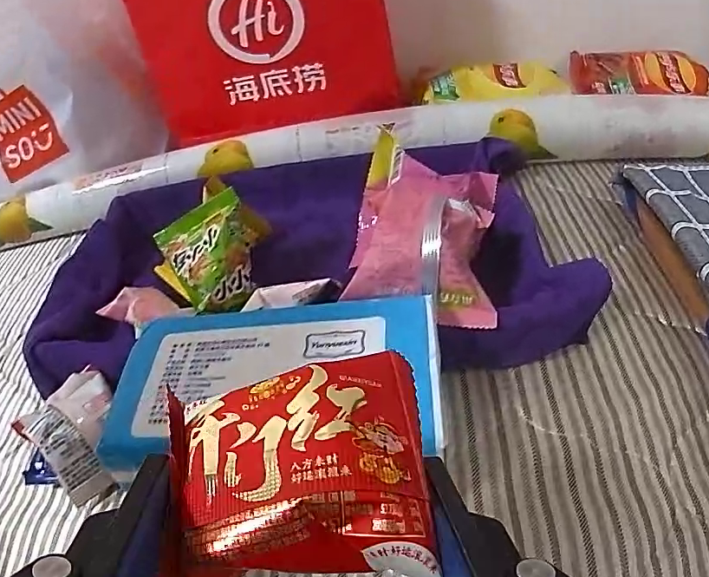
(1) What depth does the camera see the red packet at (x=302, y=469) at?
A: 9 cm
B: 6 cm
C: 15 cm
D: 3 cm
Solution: A
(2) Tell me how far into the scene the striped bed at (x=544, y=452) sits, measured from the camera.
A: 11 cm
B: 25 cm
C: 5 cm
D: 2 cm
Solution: B
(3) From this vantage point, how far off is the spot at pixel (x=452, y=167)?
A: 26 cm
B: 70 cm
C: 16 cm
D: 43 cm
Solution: D
